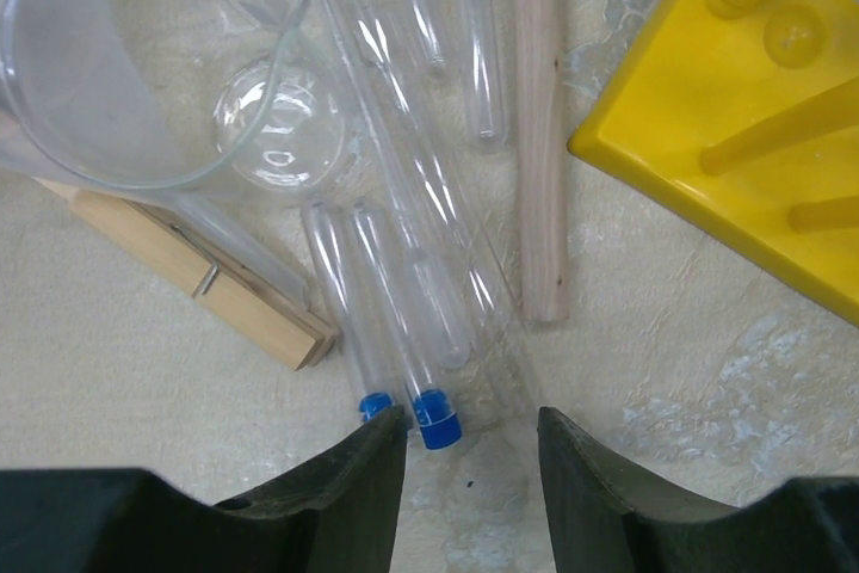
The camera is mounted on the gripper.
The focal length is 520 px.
1. If the arm jogs its gripper a bit to the left in the camera image, does that move it away from or toward the wooden clothespin?
Toward.
2. If the image gets a direction arrow showing which way the wooden clothespin must move to reach the gripper, does it point left or right?
Right.
